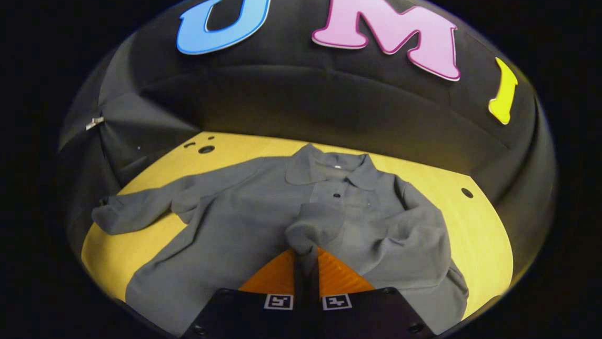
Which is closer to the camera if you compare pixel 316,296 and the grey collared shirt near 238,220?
Pixel 316,296
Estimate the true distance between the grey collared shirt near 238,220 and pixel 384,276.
0.249 m
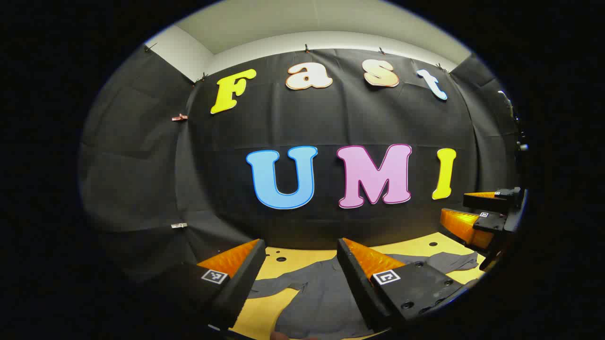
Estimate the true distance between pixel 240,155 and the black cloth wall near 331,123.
0.469 m
